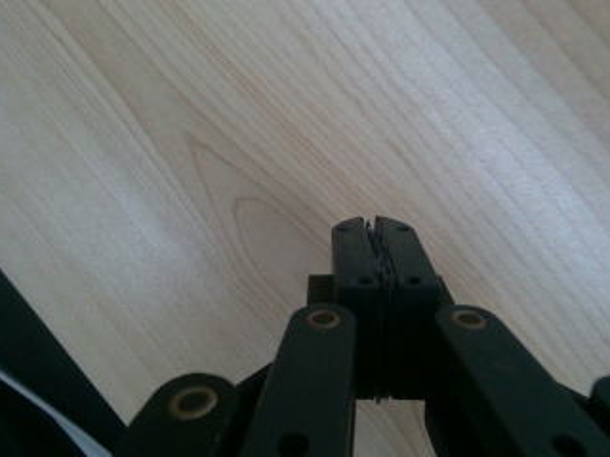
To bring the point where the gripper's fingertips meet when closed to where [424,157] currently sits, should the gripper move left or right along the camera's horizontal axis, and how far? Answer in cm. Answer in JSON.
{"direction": "right", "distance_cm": 2.6}

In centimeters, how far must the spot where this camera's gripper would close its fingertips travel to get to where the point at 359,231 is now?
0.7

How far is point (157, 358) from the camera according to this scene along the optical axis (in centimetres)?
17.3

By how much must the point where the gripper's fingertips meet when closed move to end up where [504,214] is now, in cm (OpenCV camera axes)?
(5.4, -1.2, 3.1)

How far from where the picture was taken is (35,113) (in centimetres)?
17.6

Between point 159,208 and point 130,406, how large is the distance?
3.30 inches

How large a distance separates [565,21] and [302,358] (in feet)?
0.48

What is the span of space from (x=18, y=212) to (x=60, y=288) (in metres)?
0.04

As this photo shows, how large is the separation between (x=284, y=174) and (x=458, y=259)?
0.234 feet

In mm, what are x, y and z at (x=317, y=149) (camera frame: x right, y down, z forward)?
(5, -29, 154)

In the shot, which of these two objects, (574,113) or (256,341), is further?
(256,341)

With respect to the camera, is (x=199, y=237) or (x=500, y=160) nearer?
(x=500, y=160)

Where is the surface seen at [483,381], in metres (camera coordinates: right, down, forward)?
(0.024, 0.021, 0.054)

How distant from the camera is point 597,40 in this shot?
5.21 inches

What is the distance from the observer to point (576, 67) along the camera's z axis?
0.440 feet

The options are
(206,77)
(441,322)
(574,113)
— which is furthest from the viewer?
(206,77)

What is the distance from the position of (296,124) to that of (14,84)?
119mm

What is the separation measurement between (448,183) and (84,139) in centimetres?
14.3

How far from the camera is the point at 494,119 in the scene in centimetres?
14.1

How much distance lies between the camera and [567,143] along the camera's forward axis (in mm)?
136

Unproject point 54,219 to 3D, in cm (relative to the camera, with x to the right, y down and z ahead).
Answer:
(-10.3, -0.4, 17.7)

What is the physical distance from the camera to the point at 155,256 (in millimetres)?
169

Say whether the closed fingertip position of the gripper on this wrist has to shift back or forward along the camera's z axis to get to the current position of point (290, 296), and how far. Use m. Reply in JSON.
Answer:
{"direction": "forward", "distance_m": 0.048}

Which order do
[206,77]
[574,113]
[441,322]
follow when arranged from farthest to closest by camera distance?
[206,77] → [574,113] → [441,322]

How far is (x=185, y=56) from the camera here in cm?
16.1

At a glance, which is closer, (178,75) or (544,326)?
(544,326)

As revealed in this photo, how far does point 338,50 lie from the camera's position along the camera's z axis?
15.0 centimetres
